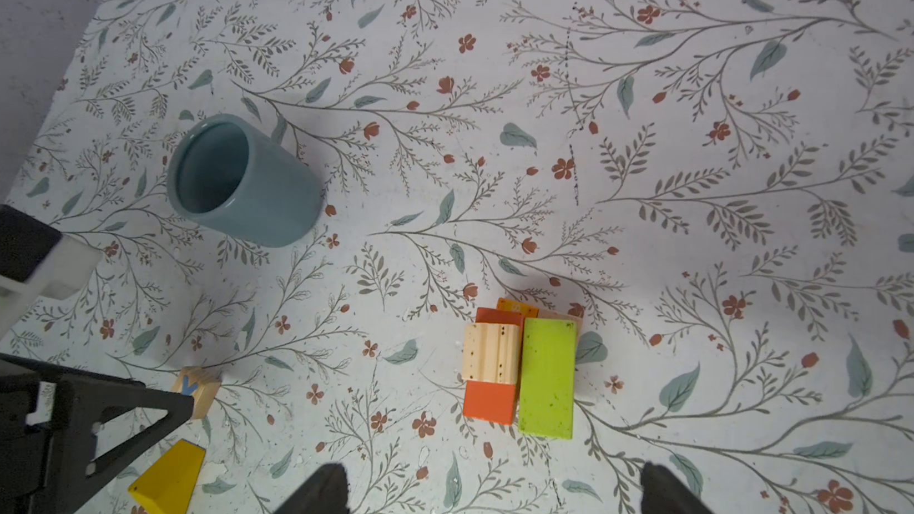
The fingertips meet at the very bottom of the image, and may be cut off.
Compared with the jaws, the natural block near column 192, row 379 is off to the left.
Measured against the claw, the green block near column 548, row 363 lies right.
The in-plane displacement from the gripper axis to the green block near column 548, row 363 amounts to 3.2 cm right and 4.7 cm down.
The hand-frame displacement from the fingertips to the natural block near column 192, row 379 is 24.0 cm left, 11.7 cm down and 17.3 cm forward.
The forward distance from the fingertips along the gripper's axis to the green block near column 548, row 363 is 10.4 cm.
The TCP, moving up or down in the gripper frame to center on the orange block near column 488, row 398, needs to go 6.7 cm down.
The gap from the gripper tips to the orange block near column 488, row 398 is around 12.0 cm.
